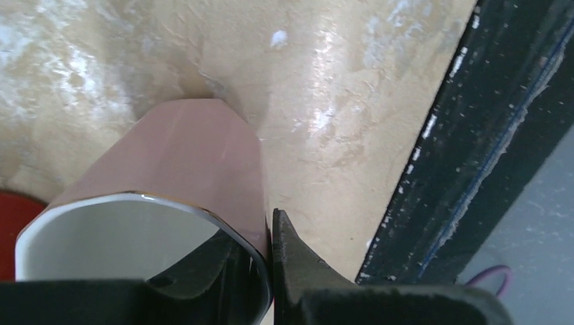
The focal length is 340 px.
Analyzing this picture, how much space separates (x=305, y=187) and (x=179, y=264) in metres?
0.169

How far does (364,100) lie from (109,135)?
0.515ft

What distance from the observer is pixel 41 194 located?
0.213 m

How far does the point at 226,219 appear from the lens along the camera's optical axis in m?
0.101

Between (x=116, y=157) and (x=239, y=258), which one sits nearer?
(x=239, y=258)

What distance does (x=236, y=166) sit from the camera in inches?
5.36

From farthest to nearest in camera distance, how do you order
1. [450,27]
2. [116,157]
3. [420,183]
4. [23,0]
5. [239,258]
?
[420,183] → [450,27] → [23,0] → [116,157] → [239,258]

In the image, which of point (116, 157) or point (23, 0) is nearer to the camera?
point (116, 157)

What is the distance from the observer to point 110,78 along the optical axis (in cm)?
17.6

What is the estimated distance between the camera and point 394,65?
20.0cm

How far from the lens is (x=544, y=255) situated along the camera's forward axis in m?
0.352

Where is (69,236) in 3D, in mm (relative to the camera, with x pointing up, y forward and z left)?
(-28, 124, 82)

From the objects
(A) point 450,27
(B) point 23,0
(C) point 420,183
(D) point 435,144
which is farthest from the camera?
(C) point 420,183

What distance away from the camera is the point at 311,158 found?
0.233 meters

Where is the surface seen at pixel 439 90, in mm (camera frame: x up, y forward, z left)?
(47, 217, -98)

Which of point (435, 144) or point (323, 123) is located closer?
point (323, 123)

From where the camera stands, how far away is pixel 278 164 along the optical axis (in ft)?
0.758

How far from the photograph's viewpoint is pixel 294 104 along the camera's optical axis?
0.672 ft

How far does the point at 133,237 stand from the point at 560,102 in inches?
10.99

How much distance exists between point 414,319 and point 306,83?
177 millimetres

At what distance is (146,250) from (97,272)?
0.082 ft

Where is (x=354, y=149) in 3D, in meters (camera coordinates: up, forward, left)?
(0.009, 0.234, -0.047)

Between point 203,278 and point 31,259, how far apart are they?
0.073 meters
